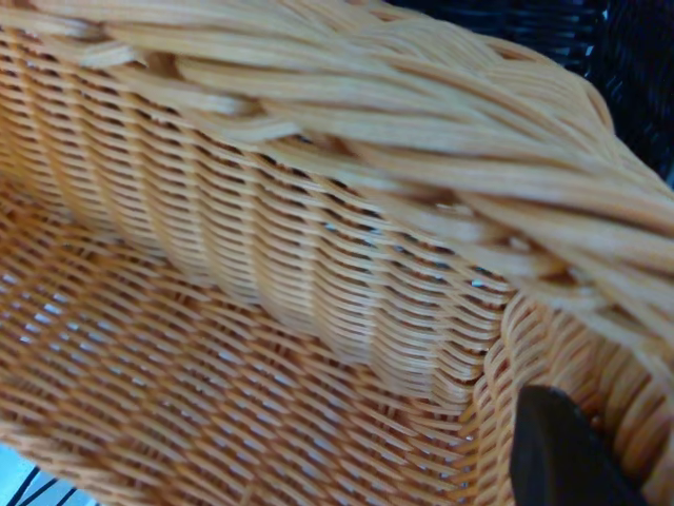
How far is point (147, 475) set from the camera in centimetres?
19.9

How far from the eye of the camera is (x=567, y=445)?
0.328 feet

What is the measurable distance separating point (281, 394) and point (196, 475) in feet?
0.131

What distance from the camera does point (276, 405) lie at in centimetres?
22.4

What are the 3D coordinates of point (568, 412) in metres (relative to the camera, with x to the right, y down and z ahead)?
(0.040, 0.026, 0.108)

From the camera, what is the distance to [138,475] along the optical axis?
0.198 m

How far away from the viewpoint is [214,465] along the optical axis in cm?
20.7

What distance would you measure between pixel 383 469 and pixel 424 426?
2.1 centimetres

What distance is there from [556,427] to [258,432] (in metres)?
0.131

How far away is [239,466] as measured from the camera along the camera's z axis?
20.7cm

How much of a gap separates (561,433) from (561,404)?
13 mm

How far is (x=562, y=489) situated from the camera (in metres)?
0.089

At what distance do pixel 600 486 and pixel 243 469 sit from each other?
138 millimetres

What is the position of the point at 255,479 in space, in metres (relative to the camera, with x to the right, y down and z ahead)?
(-0.024, 0.070, 0.205)

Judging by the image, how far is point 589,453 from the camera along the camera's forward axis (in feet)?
0.320

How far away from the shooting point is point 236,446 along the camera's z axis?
211 millimetres

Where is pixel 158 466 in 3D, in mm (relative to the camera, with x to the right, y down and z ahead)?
(-54, 65, 202)

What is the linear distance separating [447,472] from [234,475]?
6.8 cm
